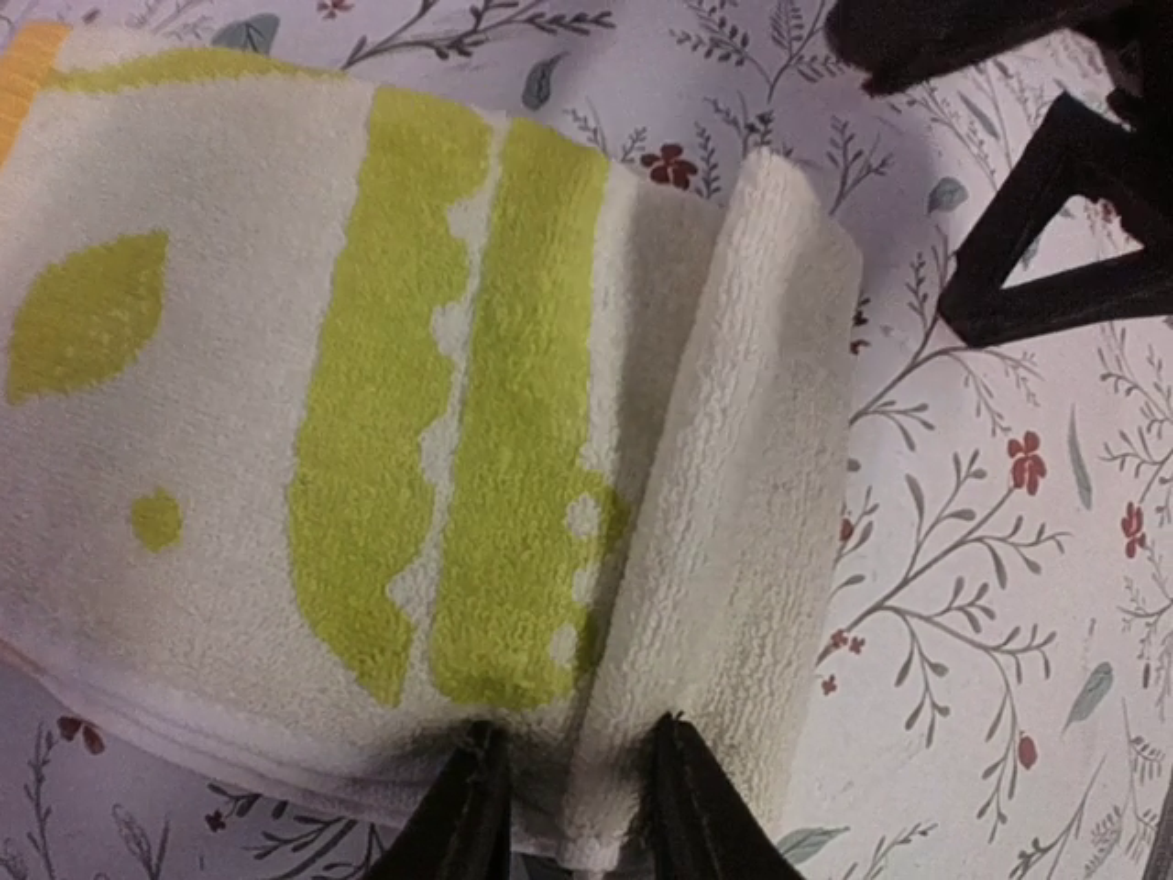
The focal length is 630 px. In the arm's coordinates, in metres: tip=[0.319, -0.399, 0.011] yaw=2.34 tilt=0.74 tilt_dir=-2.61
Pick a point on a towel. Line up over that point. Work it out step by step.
Towel: at (416, 422)
Going straight down, the gripper lands at: (583, 747)
Offset right in the image ≈ -0.029 m
Offset up in the image ≈ 0.052 m
Image right, in the arm's axes = (cos(yaw), sin(yaw)) = (cos(2.34), sin(2.34)) = (-0.696, 0.718)
Image up, in the arm's axes = (-sin(yaw), cos(yaw)) = (-0.718, -0.696)
Move = offset right × image right + offset up × image up = -0.029 × (-0.696, 0.718) + 0.052 × (-0.718, -0.696) = (-0.017, -0.057) m
Target = tip + move = (0.319, -0.399) + (-0.017, -0.057) = (0.302, -0.456) m
Length of the move = √((-0.017)² + (-0.057)²) = 0.059 m
Lined up to begin with (within 0.02 m)? 0.059 ≥ 0.02, so no
